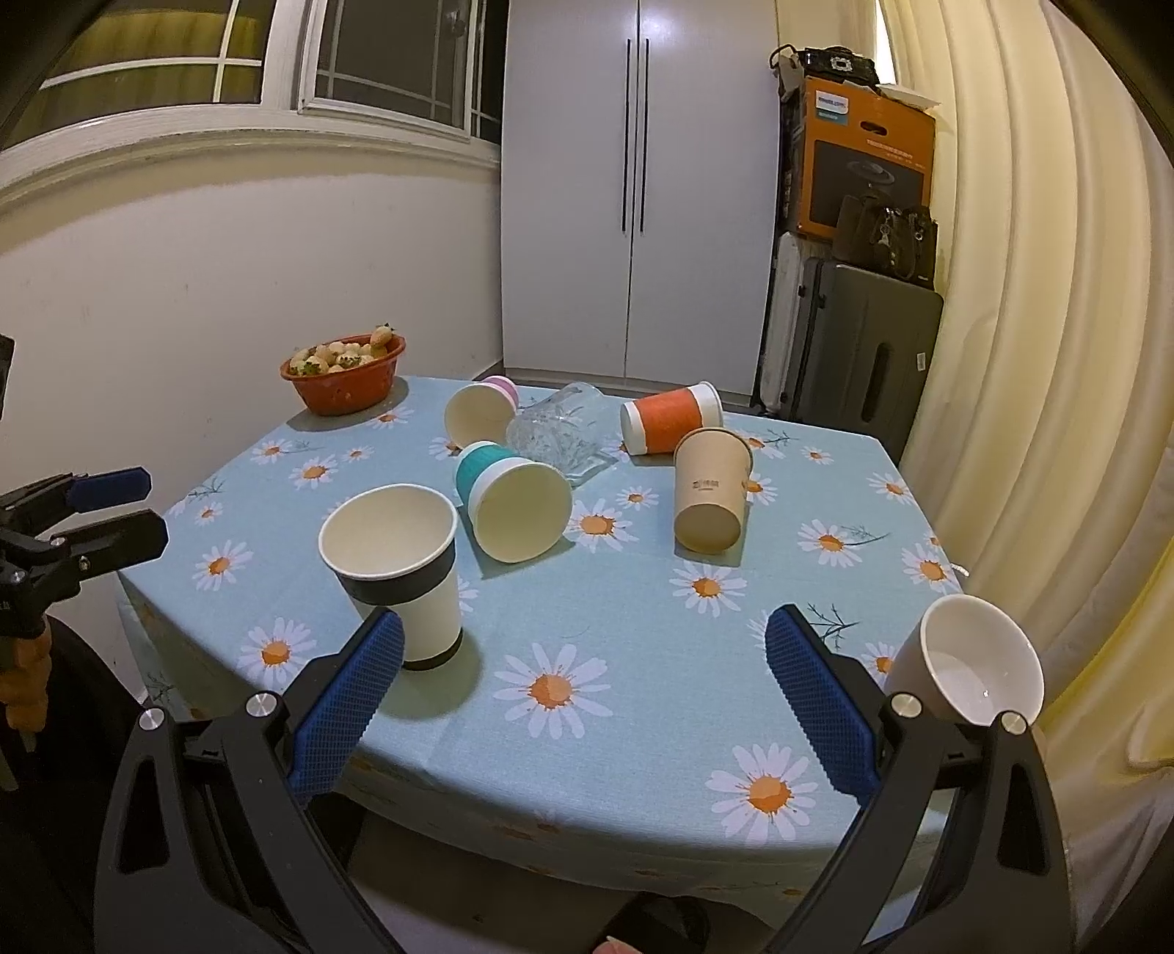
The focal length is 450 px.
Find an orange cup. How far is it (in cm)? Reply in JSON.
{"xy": [654, 425], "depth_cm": 43.2}
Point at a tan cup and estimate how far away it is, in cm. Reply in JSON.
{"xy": [711, 459], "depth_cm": 34.3}
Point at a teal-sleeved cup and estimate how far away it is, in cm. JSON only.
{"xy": [515, 501], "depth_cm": 30.6}
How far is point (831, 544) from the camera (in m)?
0.346
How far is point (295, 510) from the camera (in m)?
0.369
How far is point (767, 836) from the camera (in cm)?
15.7
